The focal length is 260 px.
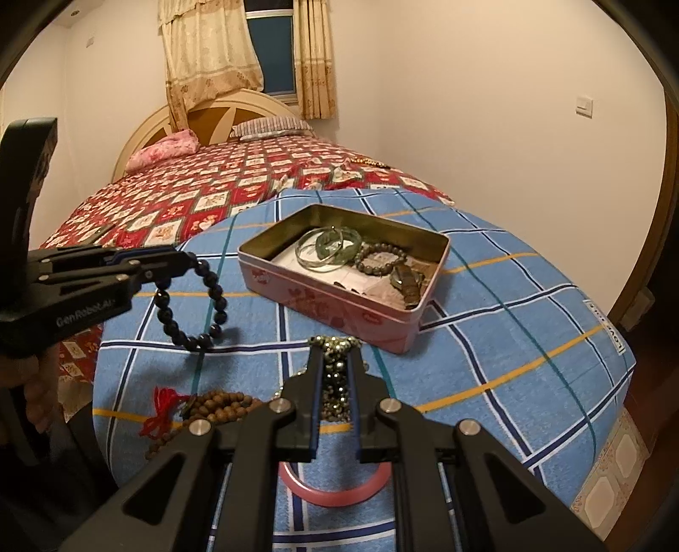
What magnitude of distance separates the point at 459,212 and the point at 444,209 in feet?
0.096

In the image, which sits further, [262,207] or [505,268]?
[262,207]

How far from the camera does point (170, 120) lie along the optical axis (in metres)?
1.567

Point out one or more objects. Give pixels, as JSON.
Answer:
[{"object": "gold bead strand", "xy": [335, 373]}]

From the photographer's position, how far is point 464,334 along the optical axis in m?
0.220

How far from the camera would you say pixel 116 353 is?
194 mm

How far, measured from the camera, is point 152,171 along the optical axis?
1284 millimetres

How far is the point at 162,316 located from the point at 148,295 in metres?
0.143

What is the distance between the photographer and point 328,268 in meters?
0.314

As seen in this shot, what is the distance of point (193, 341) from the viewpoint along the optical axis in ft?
0.652

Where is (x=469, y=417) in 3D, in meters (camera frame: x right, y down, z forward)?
(0.103, 0.095, 0.157)

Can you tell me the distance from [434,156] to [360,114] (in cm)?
105.1

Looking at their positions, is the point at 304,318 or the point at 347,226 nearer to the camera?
the point at 304,318

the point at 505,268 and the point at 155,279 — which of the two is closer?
the point at 155,279

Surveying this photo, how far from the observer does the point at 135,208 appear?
25.35 inches

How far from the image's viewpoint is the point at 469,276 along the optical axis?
0.945 feet

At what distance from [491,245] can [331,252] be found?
24.2 centimetres

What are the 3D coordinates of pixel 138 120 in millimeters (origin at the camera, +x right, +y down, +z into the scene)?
(-1693, -1482, 1435)
